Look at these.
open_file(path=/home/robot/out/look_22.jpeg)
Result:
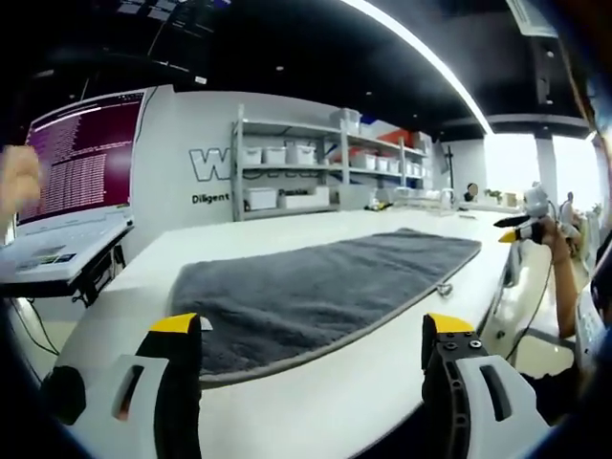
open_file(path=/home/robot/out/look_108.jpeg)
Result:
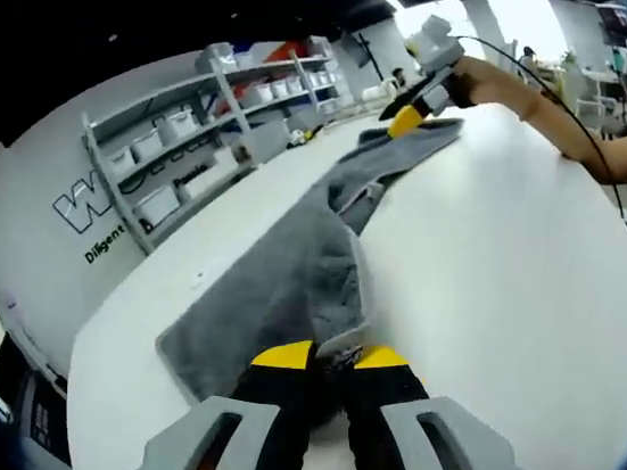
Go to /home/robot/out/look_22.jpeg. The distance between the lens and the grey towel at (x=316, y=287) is 0.302m.
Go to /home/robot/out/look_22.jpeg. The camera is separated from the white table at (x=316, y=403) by 0.108m.
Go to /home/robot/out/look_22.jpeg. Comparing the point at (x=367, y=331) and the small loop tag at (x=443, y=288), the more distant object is the small loop tag at (x=443, y=288).
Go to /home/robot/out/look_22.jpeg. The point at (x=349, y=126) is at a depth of 2.880m.
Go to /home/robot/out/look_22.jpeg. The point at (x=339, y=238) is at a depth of 0.631m.
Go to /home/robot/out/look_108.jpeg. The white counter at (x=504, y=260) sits 0.148m from the camera.
